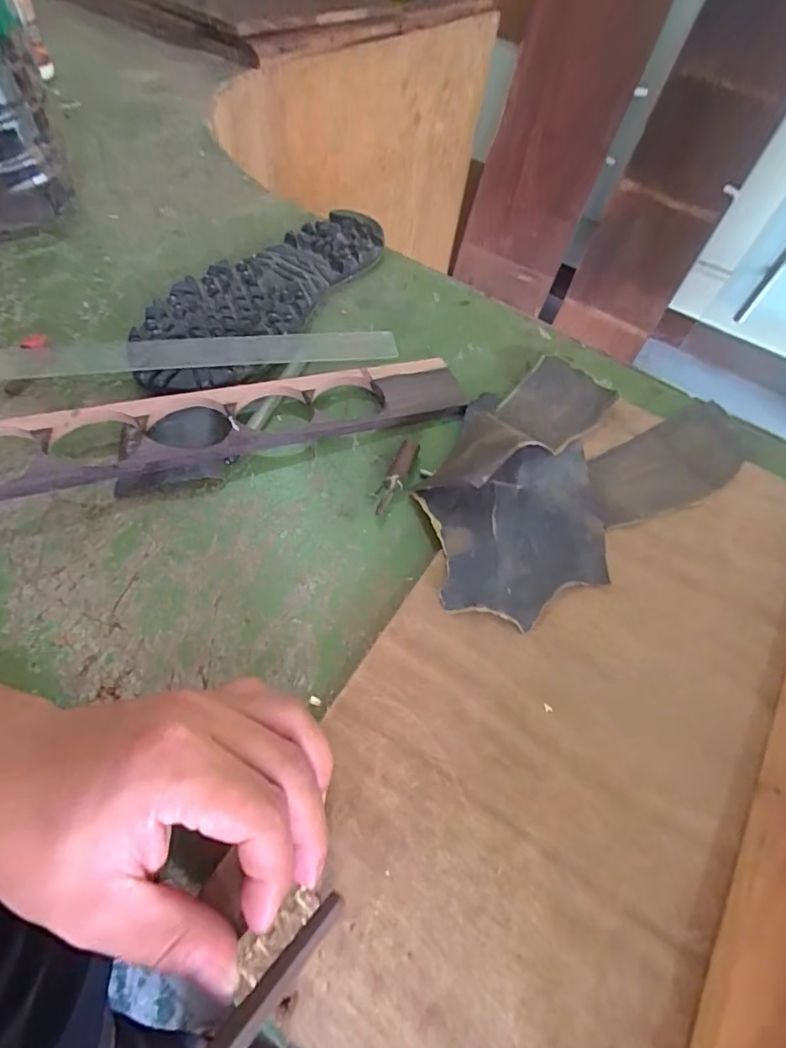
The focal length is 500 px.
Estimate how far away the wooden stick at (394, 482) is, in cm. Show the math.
Edge pixels: (415, 440), (376, 515)
True size ≈ 5.4 cm
Size in the image = √((415 - 376)² + (515 - 440)²) = 85 px
Distance from the camera = focal length × true size / size in the image = 500 × 5.4 / 85 = 31.8 cm
